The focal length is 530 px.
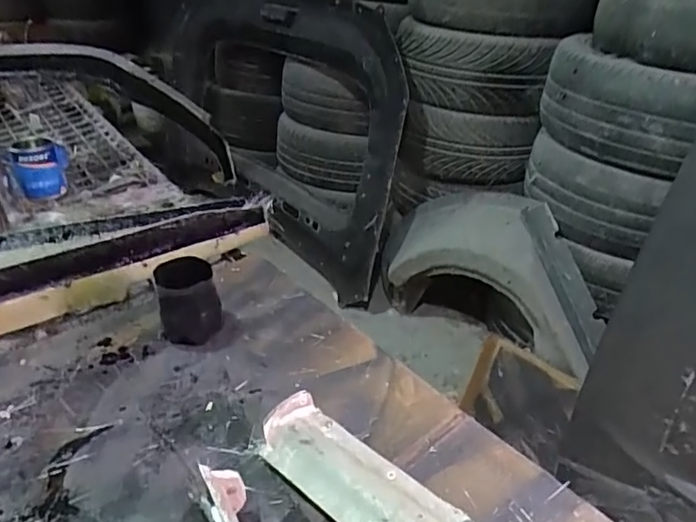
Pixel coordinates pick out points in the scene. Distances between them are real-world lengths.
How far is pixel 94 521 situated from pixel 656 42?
1557 mm

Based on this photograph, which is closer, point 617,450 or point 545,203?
point 617,450

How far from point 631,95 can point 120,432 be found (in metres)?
1.38

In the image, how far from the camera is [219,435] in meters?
0.76

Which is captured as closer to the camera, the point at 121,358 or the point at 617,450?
the point at 121,358

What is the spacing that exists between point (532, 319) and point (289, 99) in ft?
4.87

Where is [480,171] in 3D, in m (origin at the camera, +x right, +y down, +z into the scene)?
(0.472, -0.319, 1.889)

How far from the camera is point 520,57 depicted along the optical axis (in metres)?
1.72

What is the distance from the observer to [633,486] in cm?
104.0

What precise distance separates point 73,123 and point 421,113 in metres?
1.17

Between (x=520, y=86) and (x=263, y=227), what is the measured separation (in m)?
1.11

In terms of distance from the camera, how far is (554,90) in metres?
1.56

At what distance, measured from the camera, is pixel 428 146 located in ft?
6.12

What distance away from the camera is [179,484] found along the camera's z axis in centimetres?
68.2

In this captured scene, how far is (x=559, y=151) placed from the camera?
156.8cm

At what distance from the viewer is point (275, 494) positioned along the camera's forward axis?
0.67 m

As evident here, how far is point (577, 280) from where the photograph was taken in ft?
4.97

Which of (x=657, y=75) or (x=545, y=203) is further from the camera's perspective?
(x=545, y=203)

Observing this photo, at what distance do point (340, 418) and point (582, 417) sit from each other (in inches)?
25.20

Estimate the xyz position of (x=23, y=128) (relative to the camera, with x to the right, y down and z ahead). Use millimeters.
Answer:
(-1065, -436, 1745)

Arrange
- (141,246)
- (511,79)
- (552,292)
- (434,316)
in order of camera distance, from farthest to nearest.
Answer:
(434,316)
(511,79)
(552,292)
(141,246)

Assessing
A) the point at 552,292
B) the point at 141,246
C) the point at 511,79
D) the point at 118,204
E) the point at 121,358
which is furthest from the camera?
the point at 511,79

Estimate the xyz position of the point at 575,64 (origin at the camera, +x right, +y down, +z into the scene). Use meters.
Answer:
(0.631, -0.546, 1.479)
